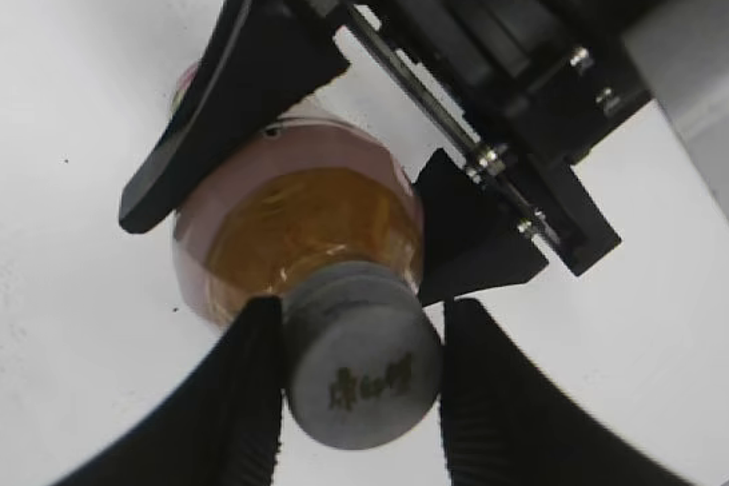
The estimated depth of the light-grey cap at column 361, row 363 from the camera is 10.9 centimetres.
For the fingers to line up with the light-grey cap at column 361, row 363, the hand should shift 0.1 centimetres left.
